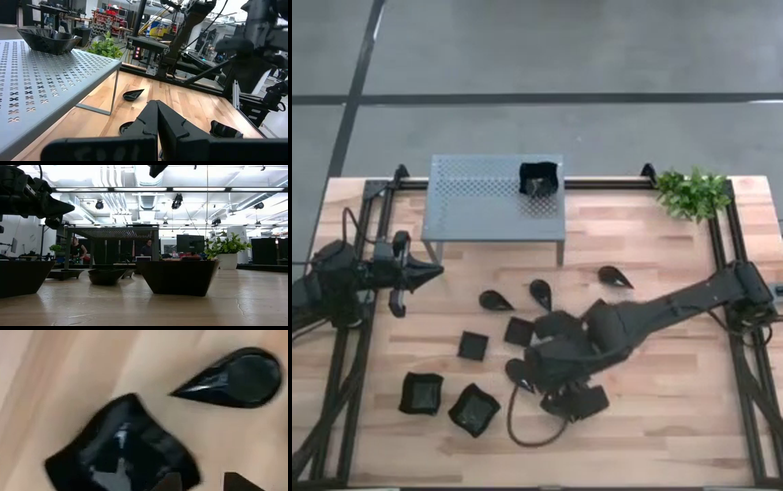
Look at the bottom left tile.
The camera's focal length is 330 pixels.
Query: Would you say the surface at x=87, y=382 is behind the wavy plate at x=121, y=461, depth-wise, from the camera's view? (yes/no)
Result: Yes.
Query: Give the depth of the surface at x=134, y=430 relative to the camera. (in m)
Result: 0.234 meters.
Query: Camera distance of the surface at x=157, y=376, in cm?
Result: 27.2 centimeters.
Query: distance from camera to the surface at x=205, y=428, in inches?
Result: 10.6 inches.
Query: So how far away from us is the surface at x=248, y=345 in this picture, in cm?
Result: 27.1 centimeters.
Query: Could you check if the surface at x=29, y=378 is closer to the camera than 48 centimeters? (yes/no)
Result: Yes.
